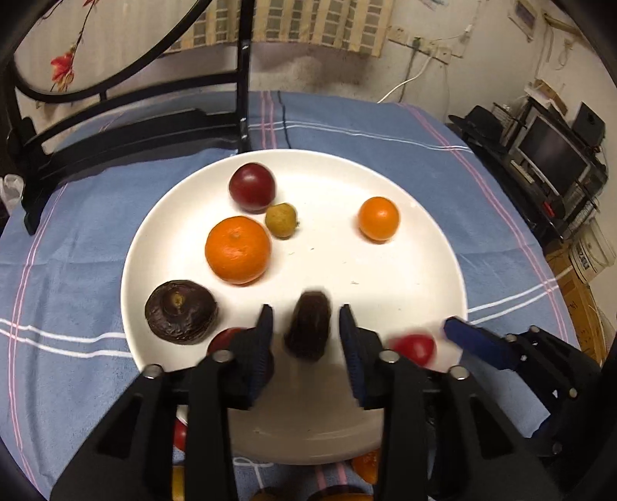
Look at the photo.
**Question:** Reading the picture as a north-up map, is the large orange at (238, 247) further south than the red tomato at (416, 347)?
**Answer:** no

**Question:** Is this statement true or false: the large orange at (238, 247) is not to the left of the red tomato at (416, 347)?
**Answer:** false

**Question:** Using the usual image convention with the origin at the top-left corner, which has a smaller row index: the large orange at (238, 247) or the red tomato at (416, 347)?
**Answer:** the large orange

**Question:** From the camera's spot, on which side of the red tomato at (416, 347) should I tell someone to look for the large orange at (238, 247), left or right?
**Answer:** left

